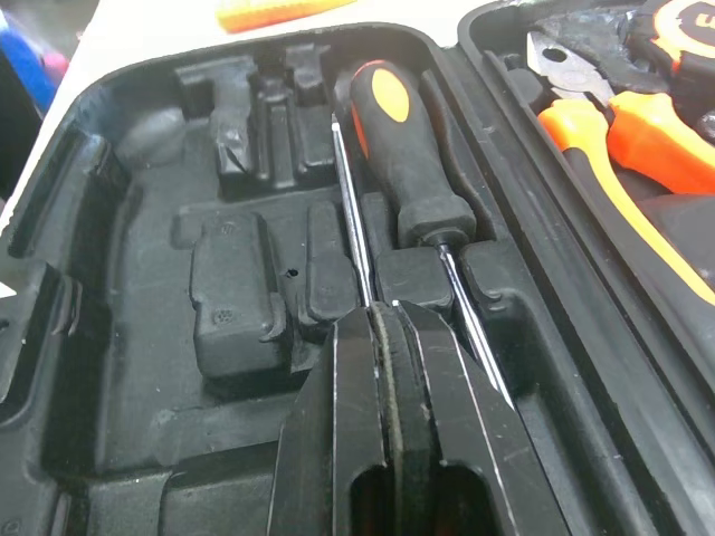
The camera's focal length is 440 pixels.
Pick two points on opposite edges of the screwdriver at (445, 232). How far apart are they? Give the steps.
True span ≈ 1.9 cm
Endpoints: (412, 246), (475, 221)
Apparent span = √((475 − 412)² + (246 − 221)²) = 68 px
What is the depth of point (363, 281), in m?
0.118
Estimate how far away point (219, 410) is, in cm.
11.5
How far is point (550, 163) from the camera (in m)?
0.128
